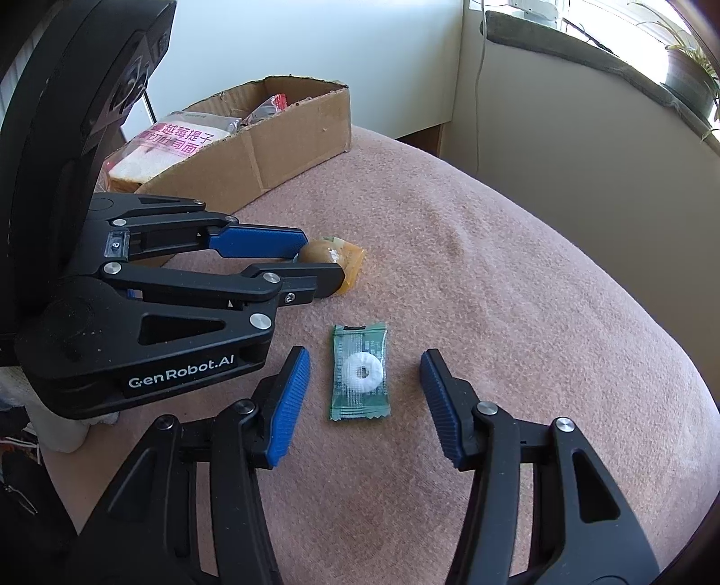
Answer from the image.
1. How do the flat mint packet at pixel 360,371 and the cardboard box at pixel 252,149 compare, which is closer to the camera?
The flat mint packet, by the look of it.
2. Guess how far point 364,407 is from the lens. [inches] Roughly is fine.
Point 364,407 sits about 4 inches away.
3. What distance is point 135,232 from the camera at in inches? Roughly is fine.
Somewhere near 3 inches.
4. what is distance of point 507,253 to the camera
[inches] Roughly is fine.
Around 6 inches.
